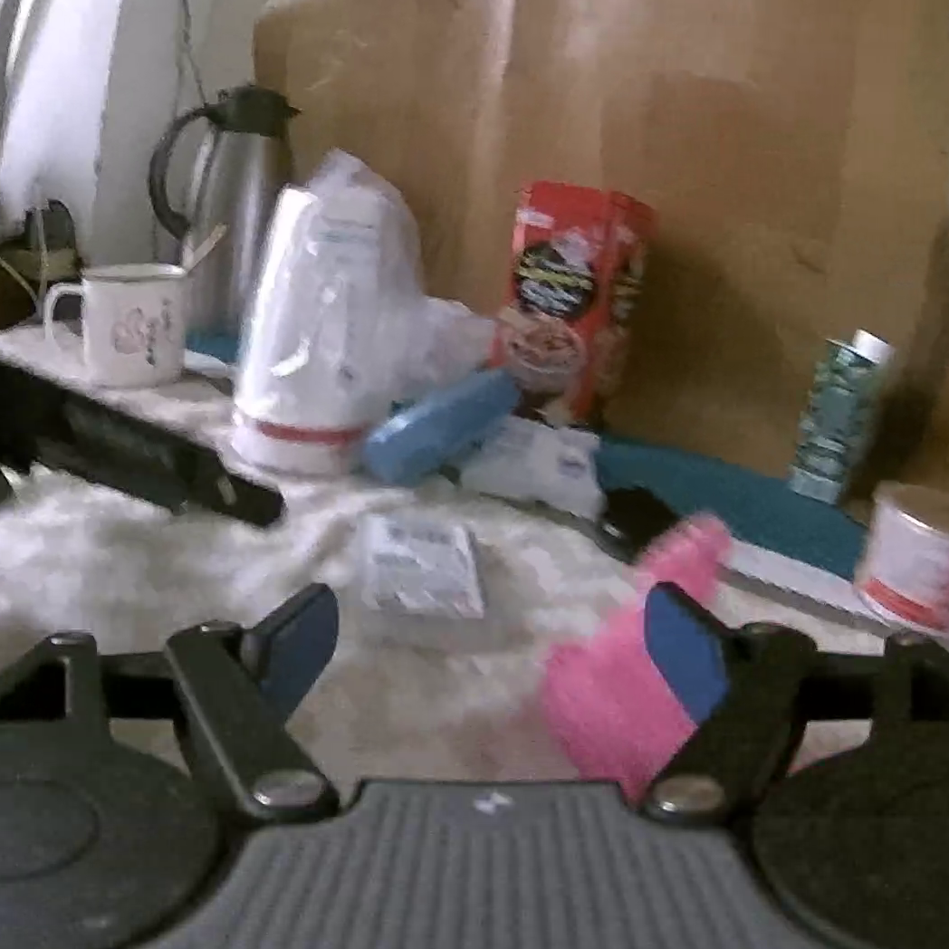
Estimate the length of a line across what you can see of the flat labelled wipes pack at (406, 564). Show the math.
Physical span ~ 4.9 cm
Edges: (361, 561), (477, 570)
Span in the image = sqrt((477 - 361)**2 + (570 - 561)**2) = 116 px
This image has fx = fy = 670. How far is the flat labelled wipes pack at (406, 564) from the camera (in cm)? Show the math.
Distance = focal length * physical span / span in the image = 670 * 4.9 / 116 = 28.3 cm
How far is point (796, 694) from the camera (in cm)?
7.2
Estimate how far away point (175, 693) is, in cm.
7.6
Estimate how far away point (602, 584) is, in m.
0.280
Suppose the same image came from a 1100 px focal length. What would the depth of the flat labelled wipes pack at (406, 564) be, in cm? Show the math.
Distance = focal length * physical span / span in the image = 1100 * 4.9 / 116 = 46.5 cm
